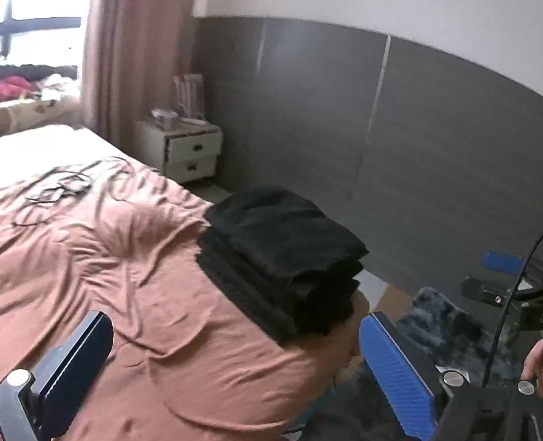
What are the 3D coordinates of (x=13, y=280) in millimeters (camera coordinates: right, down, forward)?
(-530, 127, 457)

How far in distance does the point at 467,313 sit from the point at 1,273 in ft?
5.64

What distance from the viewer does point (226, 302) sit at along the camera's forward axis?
584 mm

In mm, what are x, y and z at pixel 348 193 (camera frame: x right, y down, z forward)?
(383, -134, 1479)

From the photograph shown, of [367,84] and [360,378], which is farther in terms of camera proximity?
[367,84]

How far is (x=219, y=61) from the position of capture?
5.485 feet

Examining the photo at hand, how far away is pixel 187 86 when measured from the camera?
1663 millimetres

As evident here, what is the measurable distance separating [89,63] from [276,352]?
159.8 centimetres

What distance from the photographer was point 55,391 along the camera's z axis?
0.06 metres

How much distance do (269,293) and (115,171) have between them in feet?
2.42

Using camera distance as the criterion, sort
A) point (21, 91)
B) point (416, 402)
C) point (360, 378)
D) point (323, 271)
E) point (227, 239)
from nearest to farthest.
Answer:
point (416, 402) < point (323, 271) < point (227, 239) < point (360, 378) < point (21, 91)

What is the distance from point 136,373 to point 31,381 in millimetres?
417

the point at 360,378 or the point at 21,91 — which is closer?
the point at 360,378

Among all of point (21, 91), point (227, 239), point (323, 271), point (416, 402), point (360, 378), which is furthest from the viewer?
point (21, 91)

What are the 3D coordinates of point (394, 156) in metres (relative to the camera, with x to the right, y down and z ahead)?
(0.565, -0.288, 1.289)

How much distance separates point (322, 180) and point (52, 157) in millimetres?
1253

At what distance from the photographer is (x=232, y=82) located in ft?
5.50

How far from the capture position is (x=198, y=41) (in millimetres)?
1710

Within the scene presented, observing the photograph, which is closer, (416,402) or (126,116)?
(416,402)

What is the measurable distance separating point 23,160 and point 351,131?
4.687 ft

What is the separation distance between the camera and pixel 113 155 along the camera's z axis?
1.11 m

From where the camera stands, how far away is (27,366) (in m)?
0.33

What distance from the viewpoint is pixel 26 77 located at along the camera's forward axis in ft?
3.81
